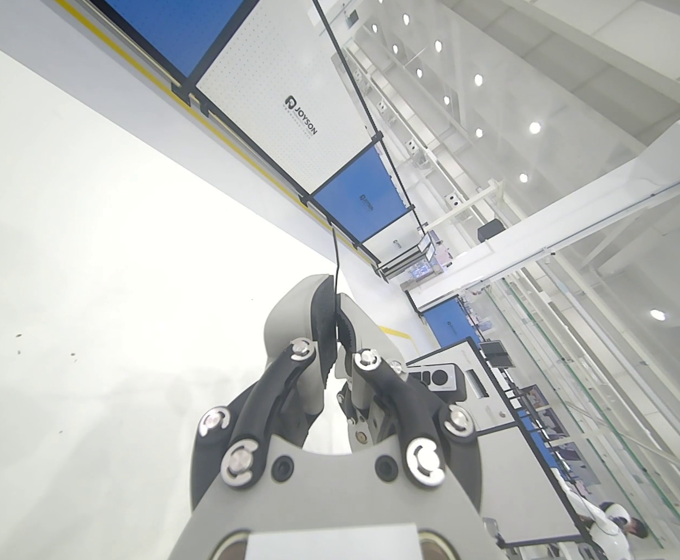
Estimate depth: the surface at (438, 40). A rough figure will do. 4.9 metres.
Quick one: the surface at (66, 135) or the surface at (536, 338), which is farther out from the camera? The surface at (536, 338).
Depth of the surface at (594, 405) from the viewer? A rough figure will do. 4.2 metres.
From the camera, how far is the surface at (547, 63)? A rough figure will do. 3.4 metres.
